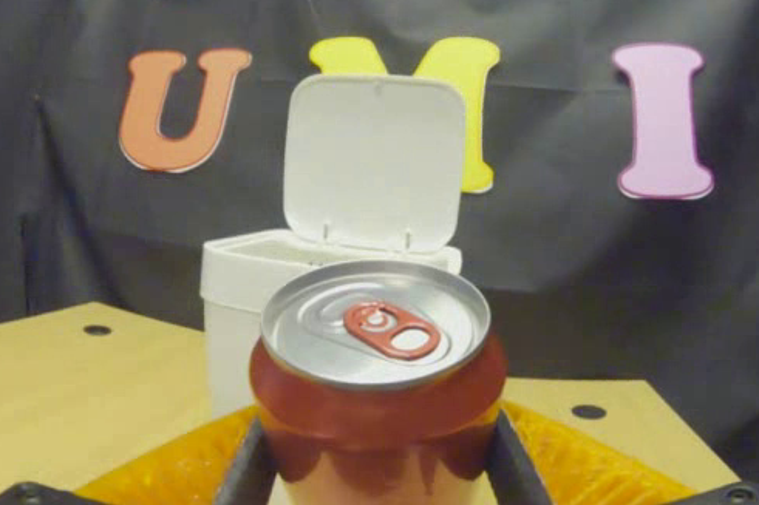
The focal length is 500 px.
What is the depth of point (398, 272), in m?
0.123
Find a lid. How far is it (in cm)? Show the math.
Position in the image: (374, 156)
Endpoints: (284, 153), (461, 169)
Apparent size = √((461 - 284)² + (169 - 153)²) = 178 px
Actual size ≈ 18.8 cm
Depth = focal length · actual size / apparent size = 500 · 18.8 / 178 = 52.8 cm
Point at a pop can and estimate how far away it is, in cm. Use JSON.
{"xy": [374, 362], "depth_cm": 9.8}
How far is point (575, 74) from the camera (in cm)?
76.9
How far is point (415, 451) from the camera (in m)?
0.094
